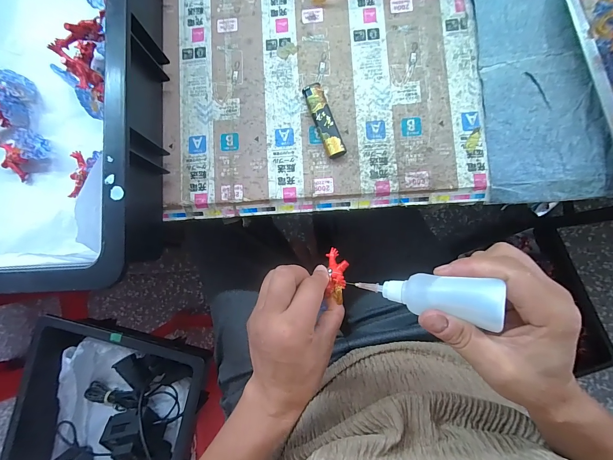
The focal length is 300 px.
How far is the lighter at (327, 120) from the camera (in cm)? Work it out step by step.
Edge pixels: (310, 84), (338, 157)
Real span ≈ 8.2 cm
Span in pixels = sqrt((338 - 310)^2 + (157 - 84)^2) = 78 px
Distance from the camera = focal length * real span / span in pixels = 300 * 8.2 / 78 = 31.5 cm
